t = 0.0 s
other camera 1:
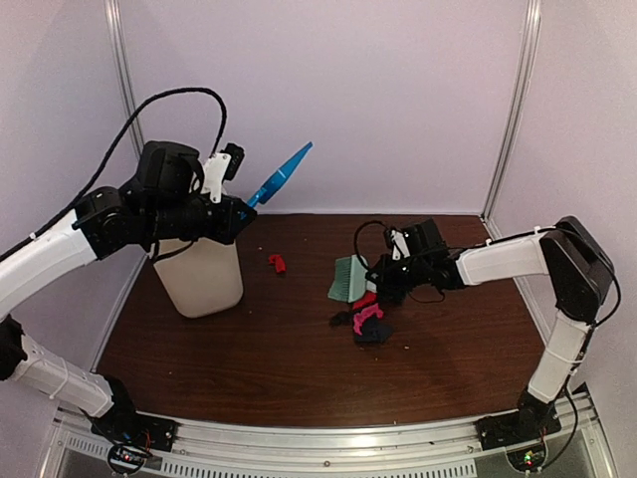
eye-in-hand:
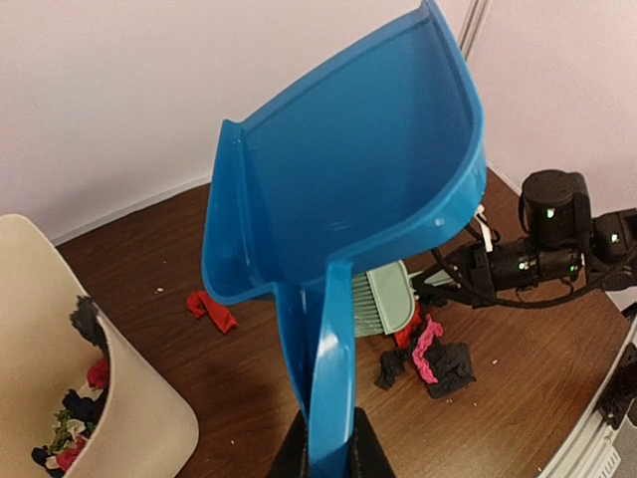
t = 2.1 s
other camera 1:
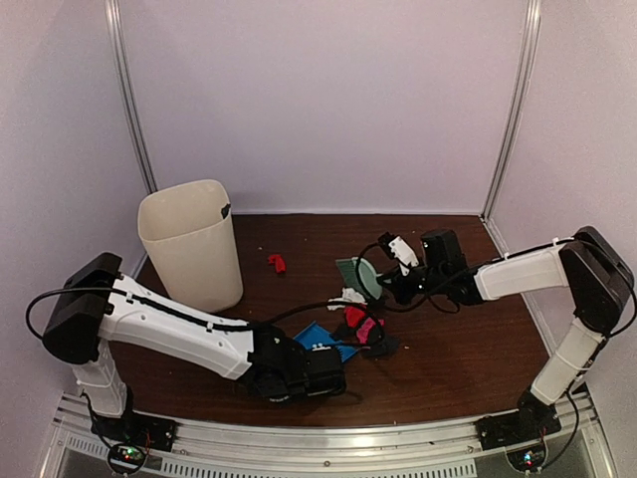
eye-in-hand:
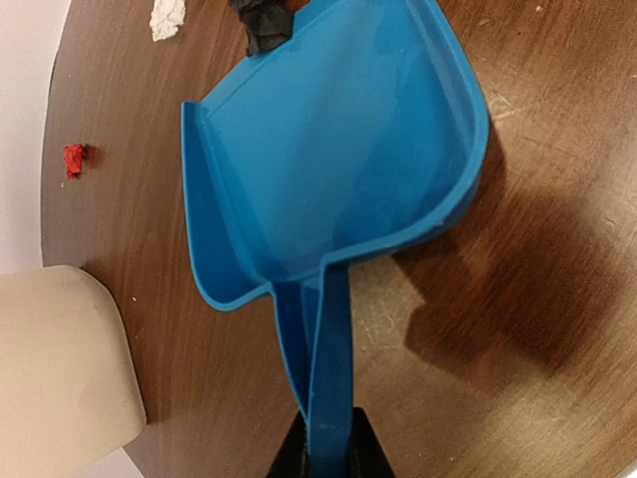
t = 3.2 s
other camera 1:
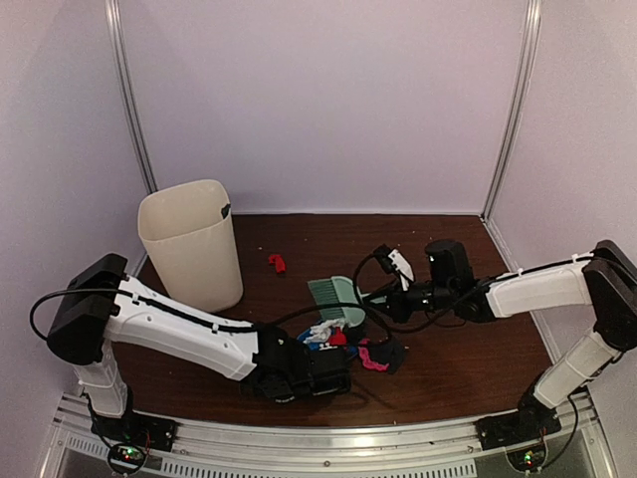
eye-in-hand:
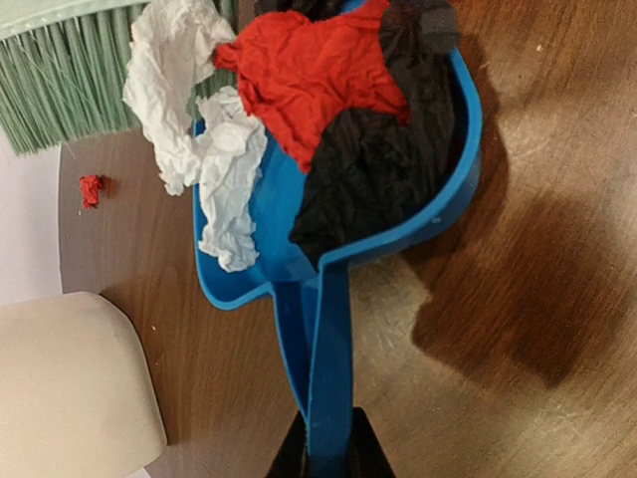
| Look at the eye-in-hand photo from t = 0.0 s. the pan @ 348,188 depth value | 11.1 cm |
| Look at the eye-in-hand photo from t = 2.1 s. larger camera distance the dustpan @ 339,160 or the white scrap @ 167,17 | the white scrap |
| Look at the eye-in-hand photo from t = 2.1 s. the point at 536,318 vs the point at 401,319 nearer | the point at 536,318 |
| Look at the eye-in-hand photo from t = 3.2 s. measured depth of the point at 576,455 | 8.3 cm |
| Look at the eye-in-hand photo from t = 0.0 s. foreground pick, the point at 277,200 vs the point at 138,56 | the point at 277,200 |
